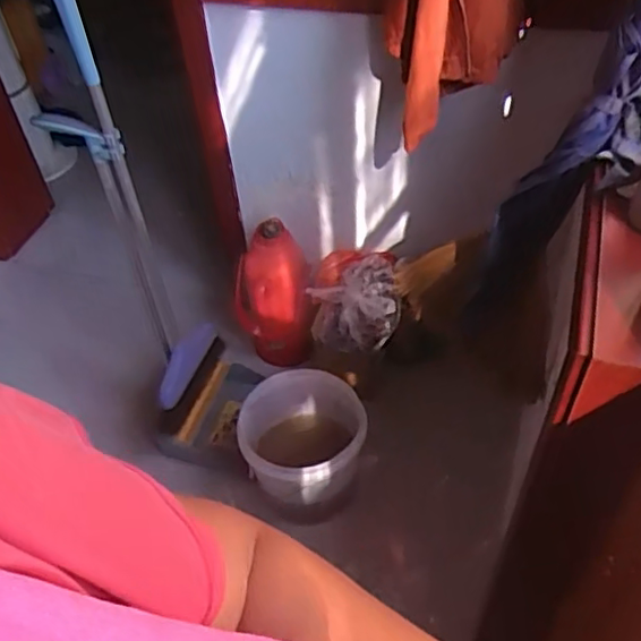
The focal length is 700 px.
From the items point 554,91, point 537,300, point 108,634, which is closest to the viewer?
point 108,634

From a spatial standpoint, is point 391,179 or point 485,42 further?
point 391,179

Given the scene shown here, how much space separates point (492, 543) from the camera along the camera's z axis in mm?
1491

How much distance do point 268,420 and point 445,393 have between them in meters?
0.411

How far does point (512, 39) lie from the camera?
3.807 ft

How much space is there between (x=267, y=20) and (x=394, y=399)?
861 millimetres

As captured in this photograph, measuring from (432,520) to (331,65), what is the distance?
100.3 cm

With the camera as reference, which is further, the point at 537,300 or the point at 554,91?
the point at 554,91

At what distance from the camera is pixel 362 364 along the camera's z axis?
1.565 metres

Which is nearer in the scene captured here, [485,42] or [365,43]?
[485,42]

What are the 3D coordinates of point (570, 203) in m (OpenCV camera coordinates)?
(0.329, -0.153, 0.929)

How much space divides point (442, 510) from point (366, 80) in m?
0.938

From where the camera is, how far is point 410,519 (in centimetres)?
162.1

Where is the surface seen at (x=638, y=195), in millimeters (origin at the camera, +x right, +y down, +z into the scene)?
(359, -141, 798)

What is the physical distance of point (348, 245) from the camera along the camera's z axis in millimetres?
1676

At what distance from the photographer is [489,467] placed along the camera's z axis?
1.524m

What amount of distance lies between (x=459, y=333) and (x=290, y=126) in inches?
22.93

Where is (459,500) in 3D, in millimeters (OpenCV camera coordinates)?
(315, 408, 1563)

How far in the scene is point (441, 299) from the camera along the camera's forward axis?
4.161ft

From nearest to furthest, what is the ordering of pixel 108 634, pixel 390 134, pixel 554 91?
pixel 108 634 < pixel 554 91 < pixel 390 134

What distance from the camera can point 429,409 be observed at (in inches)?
63.32

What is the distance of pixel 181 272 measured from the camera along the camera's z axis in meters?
2.064

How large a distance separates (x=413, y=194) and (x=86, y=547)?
1.365m
